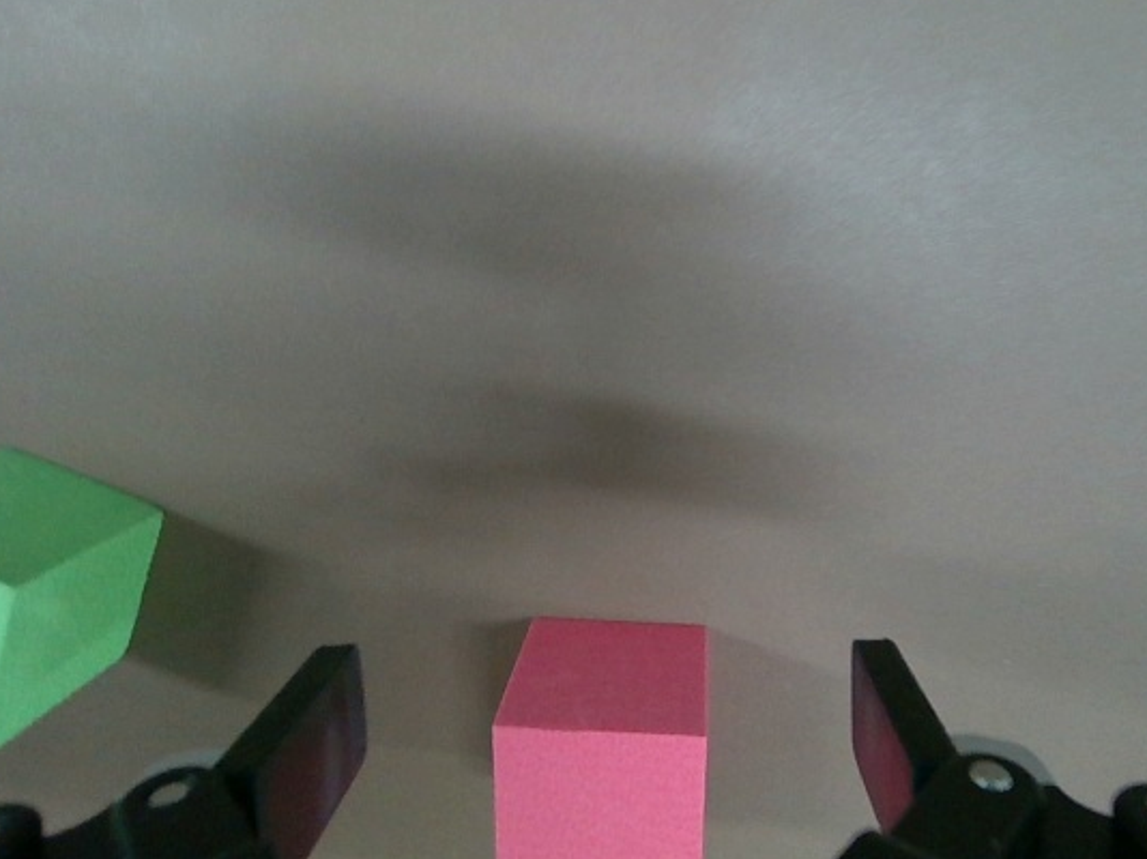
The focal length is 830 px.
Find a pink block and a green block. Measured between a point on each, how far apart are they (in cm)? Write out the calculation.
Pink block: at (600, 729), depth ~ 23.0 cm
Green block: at (65, 542), depth ~ 25.2 cm
Offset across the image ~ 17.2 cm
Depth offset = 25.2 - 23.0 = 2.2 cm
Distance = sqrt(offset across the image**2 + depth offset**2) = sqrt(17.2**2 + 2.2**2) = 17.3 cm
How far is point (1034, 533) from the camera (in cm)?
26.8
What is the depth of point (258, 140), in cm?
25.9
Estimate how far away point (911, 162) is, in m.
0.249
